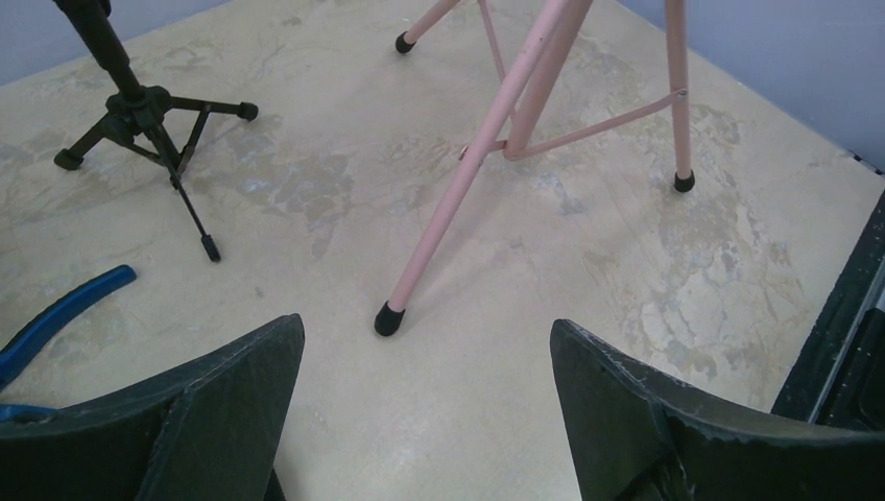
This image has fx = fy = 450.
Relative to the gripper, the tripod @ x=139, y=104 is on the left.
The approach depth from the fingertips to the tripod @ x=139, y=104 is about 0.211 m.
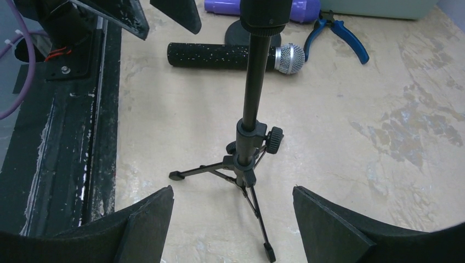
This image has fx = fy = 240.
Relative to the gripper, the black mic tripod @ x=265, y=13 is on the right.
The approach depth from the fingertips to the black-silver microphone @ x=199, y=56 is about 0.303 m.
